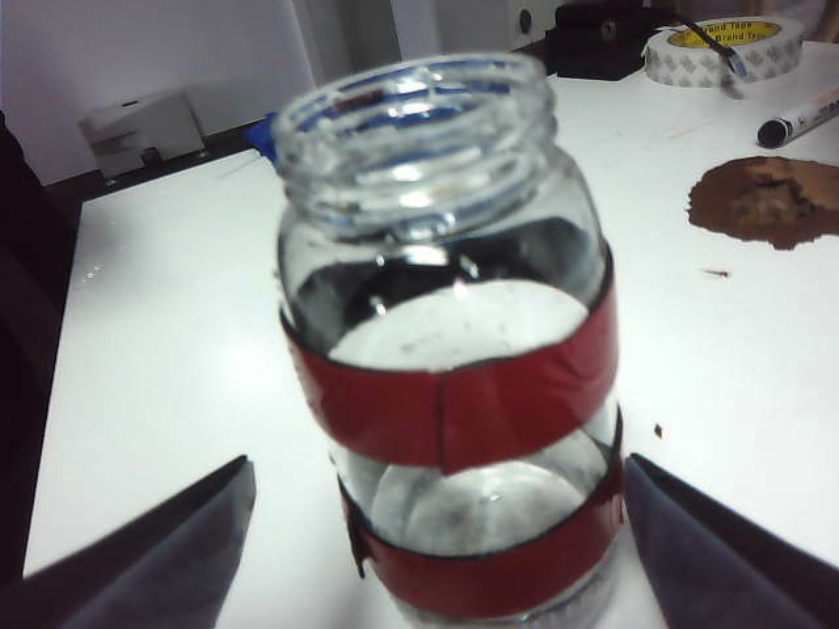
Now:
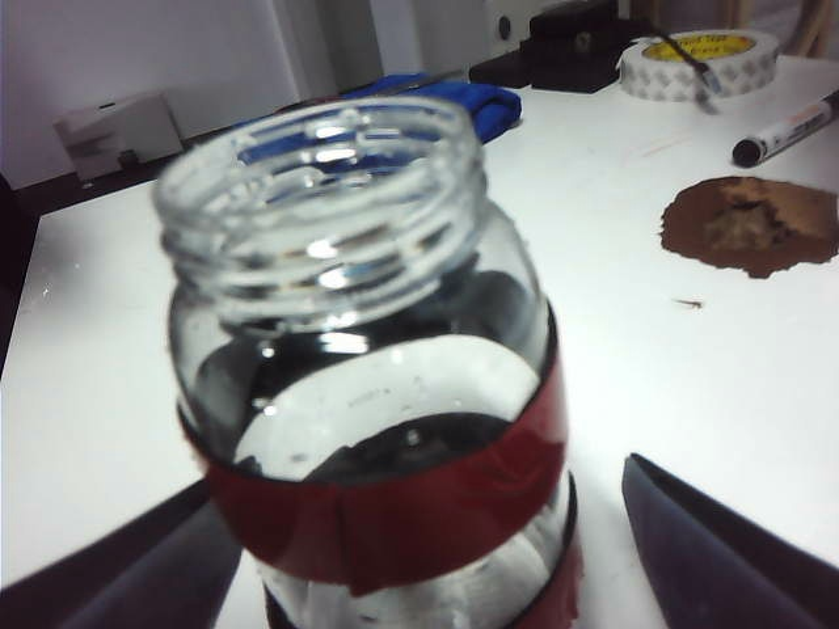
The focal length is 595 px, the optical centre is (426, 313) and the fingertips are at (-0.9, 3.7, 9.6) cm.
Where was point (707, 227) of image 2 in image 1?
[733, 204]
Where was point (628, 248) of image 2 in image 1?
[655, 223]
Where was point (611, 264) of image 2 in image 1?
[639, 238]
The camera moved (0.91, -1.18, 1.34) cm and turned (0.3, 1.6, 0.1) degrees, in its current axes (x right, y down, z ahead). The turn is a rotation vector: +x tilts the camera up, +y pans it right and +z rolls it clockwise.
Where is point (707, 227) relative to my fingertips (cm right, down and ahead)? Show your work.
Same point in image 1: (733, 204)
Lens distortion: small
Corrected for the turn = (733, 204) rotated by (-0.3, -1.6, -0.1) degrees = (712, 208)
Parallax in y = 208 - 227 = -19 px
Pixels from centre = 208 - 313 = -105 px
Depth = (focal length * move down - pixels from centre * move ahead) / parallax = (595 * (-1.18) - (-105) * 1.34) / (-19) = (-702.1 - (-140.7)) / (-19) = -561.4 / (-19) = 29.5 cm
Right of the camera = (x - centre x) * depth / focal length = (707 - 426) * 29.5 / 595 = 13.9 cm
Down from the camera = (y - centre y) * depth / focal length = (227 - 313) * 29.5 / 595 = -4.3 cm
From the fingertips = (right, down, depth) - fingertips = (13.9, -4.3, 29.5) - (-0.9, 3.7, 9.6) = (14.8, -8.0, 19.9) cm
Would the fingertips close on that exact spot? no
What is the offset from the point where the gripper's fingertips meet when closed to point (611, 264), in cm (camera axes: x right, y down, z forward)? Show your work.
Same point in image 1: (639, 238)
Lens distortion: small
Corrected for the turn = (639, 238) rotated by (-0.3, -1.6, -0.1) degrees = (620, 242)
Parallax in y = 242 - 264 = -22 px
Pixels from centre = 242 - 313 = -71 px
Depth = (focal length * move down - pixels from centre * move ahead) / parallax = (595 * (-1.18) - (-71) * 1.34) / (-22) = (-702.1 - (-95.14)) / (-22) = -606.96 / (-22) = 27.6 cm
Right of the camera = (x - centre x) * depth / focal length = (611 - 426) * 27.6 / 595 = 8.6 cm
Down from the camera = (y - centre y) * depth / focal length = (264 - 313) * 27.6 / 595 = -2.3 cm
From the fingertips = (right, down, depth) - fingertips = (8.6, -2.3, 27.6) - (-0.9, 3.7, 9.6) = (9.5, -6.0, 18.0) cm
Would the fingertips close on that exact spot? no
